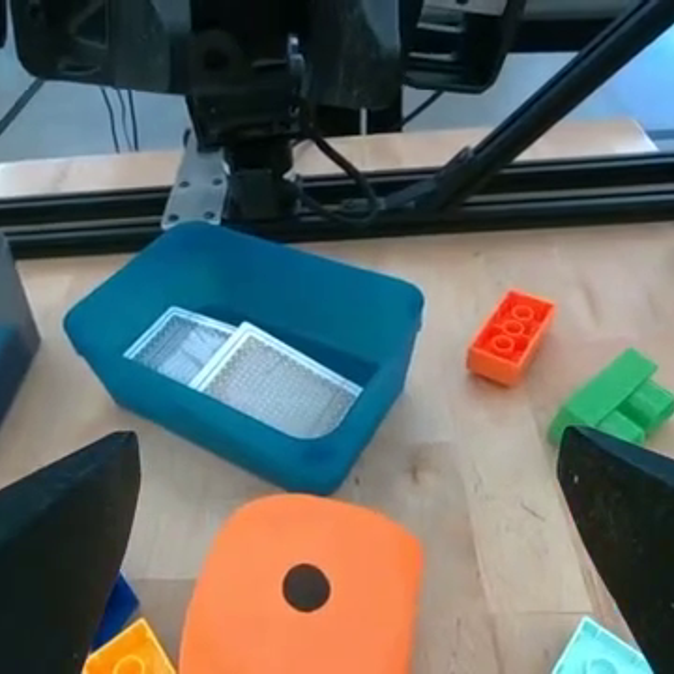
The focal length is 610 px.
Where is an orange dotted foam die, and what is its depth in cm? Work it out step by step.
Location: (304, 581)
Opposite edges: (197, 584), (418, 584)
Size in pixels = 418 - 197 = 221 px
True size ≈ 8.0 cm
Distance = focal length × true size / size in pixels = 610 × 8.0 / 221 = 22.1 cm
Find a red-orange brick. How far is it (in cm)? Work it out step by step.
Location: (510, 334)
Opposite edges: (483, 323), (535, 350)
Size in pixels = √((535 - 483)² + (350 - 323)²) = 59 px
True size ≈ 3.7 cm
Distance = focal length × true size / size in pixels = 610 × 3.7 / 59 = 38.3 cm
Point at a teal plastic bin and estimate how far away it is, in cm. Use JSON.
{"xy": [229, 437], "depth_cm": 32.1}
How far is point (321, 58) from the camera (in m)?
0.145
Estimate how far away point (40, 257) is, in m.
0.526
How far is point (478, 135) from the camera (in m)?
0.599
